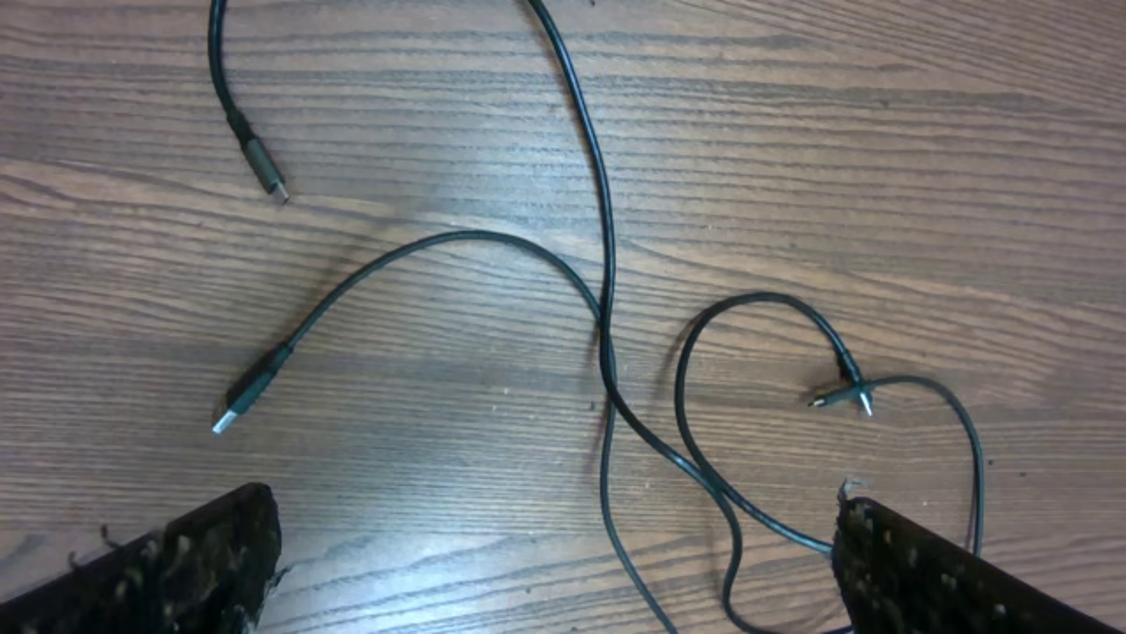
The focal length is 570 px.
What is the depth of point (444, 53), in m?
0.265
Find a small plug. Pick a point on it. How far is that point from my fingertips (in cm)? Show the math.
Where the fingertips would meet: at (560, 520), depth ≈ 9.5 cm
Small plug: at (252, 384), depth ≈ 25.7 cm
Ahead = object depth - fingertip depth = 25.7 - 9.5 = 16.2 cm
Right of the fingertips ≈ -14.1 cm
Down from the fingertips ≈ -0.4 cm
Total distance = sqrt(ahead^2 + right^2 + down^2) = sqrt(16.2^2 + (-14.1)^2 + (-0.4)^2) = 21.5 cm
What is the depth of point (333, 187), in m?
0.262
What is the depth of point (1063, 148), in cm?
35.6
